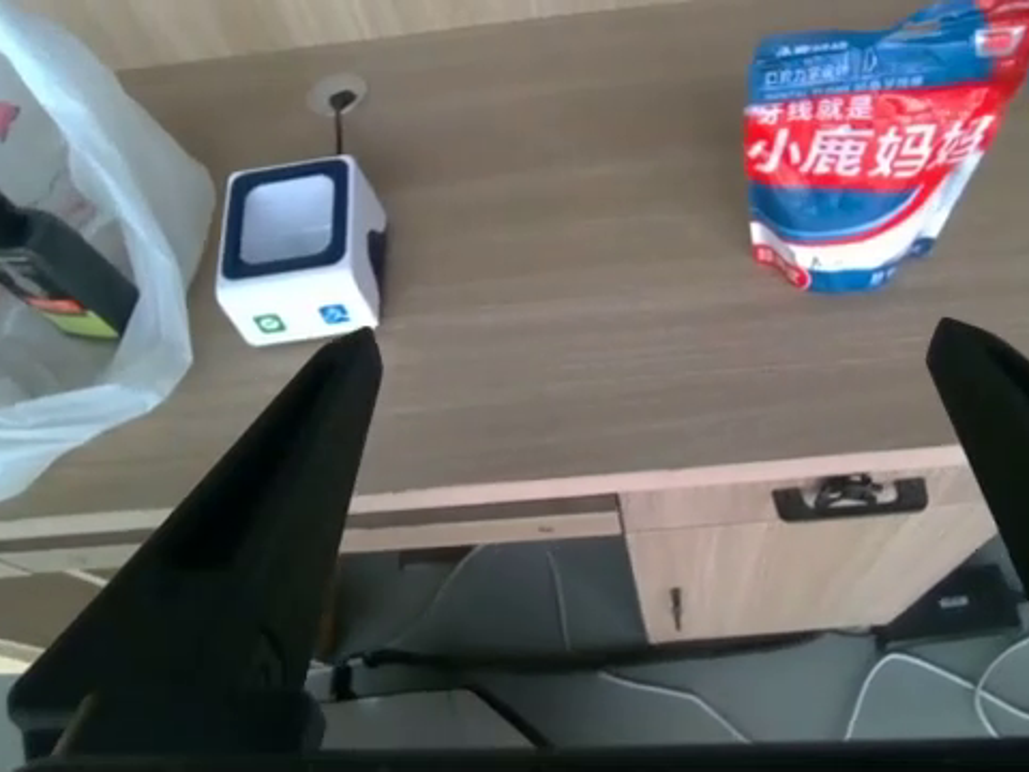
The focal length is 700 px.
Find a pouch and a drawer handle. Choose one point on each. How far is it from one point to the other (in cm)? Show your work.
Pouch: at (869, 140), depth ≈ 39.5 cm
Drawer handle: at (852, 498), depth ≈ 47.7 cm
Difference across the image ≈ 21.7 cm
Depth difference = 47.7 - 39.5 = 8.2 cm
Straight-line distance = sqrt(difference across the image^2 + depth difference^2) = sqrt(21.7^2 + 8.2^2) = 23.2 cm
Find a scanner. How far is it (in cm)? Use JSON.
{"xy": [296, 254], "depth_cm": 46.3}
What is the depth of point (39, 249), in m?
0.437
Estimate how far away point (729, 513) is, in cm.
53.7
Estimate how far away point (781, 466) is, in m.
0.422
